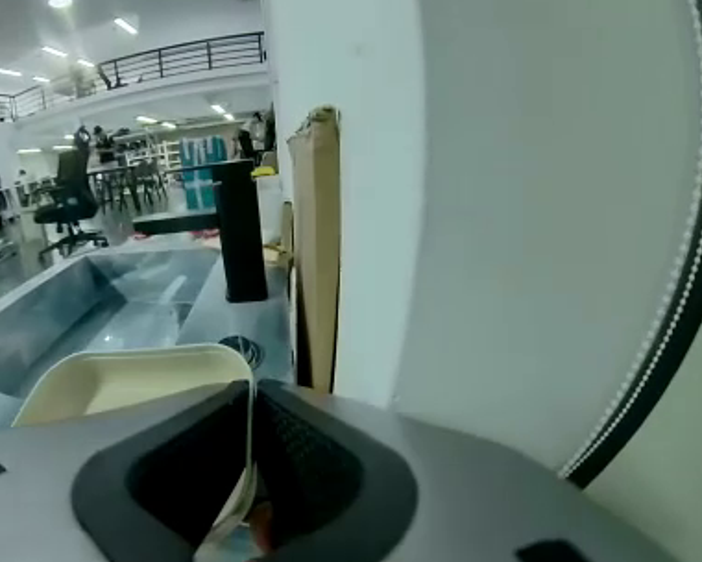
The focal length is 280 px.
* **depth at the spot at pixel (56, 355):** 31.3 cm
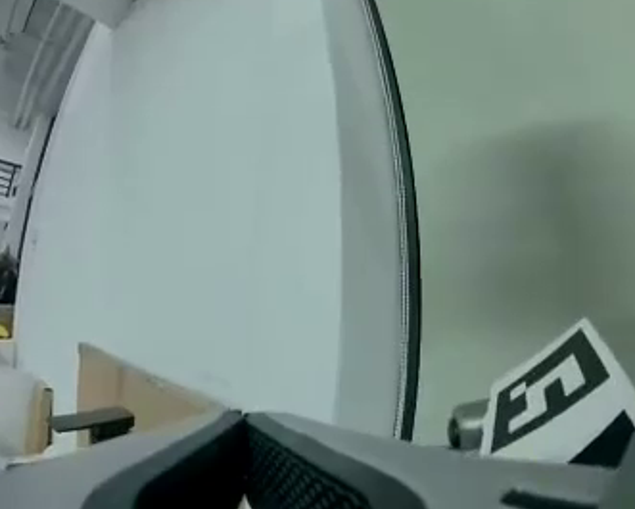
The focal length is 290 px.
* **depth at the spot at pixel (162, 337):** 39.3 cm
